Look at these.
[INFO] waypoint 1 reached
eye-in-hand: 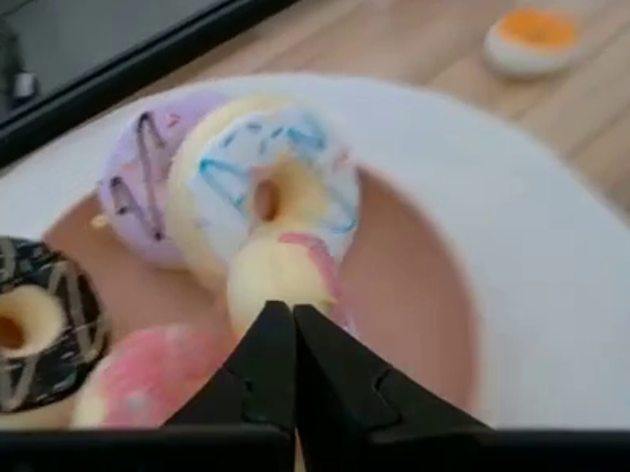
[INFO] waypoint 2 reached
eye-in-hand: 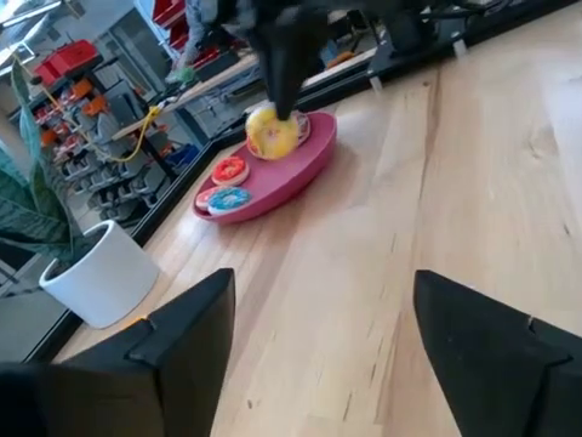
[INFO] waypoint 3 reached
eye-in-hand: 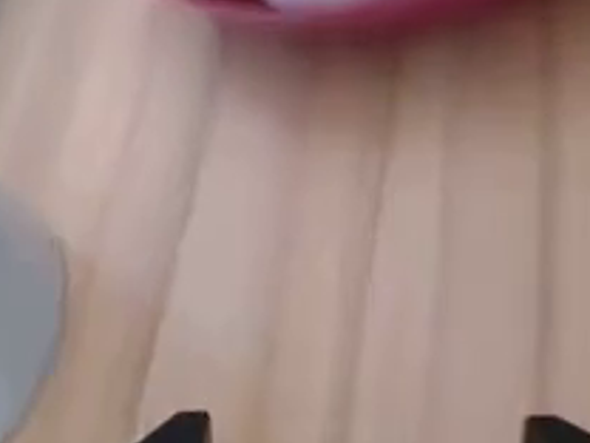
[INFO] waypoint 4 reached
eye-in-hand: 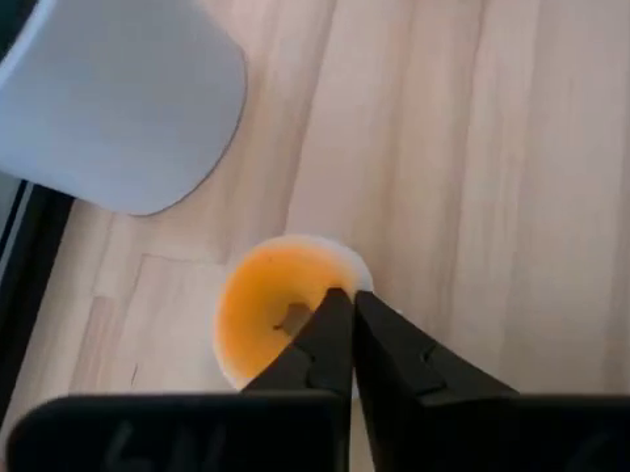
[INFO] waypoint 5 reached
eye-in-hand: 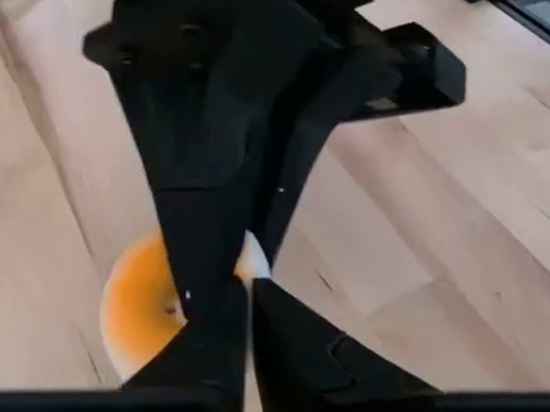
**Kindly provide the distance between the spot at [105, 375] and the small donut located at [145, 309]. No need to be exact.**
6 cm.

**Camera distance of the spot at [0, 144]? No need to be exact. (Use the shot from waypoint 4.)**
13 cm.

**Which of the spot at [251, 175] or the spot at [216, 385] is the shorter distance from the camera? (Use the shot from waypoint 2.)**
The spot at [216, 385].

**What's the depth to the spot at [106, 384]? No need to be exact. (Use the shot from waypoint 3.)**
22 cm.

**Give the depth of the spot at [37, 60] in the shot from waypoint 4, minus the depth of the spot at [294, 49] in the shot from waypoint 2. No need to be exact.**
-18 cm.

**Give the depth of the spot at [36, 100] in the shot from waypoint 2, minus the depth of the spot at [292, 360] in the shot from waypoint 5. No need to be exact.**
250 cm.

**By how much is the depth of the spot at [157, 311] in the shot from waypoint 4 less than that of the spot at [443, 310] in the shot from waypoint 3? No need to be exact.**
3 cm.

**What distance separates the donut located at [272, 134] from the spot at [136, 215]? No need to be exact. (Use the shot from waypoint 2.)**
296 cm.

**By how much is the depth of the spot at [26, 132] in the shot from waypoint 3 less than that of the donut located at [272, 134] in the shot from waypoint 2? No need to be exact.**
19 cm.

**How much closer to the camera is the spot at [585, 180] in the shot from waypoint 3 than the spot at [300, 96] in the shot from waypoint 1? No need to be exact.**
14 cm.

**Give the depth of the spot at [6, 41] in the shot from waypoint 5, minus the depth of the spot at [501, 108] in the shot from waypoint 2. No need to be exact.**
-7 cm.

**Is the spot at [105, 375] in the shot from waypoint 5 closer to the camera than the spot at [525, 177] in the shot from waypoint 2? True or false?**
True.

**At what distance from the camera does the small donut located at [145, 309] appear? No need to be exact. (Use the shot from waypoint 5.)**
12 cm.

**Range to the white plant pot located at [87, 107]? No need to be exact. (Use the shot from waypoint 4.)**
13 cm.

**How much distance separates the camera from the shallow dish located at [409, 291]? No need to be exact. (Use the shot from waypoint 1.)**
22 cm.

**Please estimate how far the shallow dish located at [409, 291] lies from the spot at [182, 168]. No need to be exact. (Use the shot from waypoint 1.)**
11 cm.

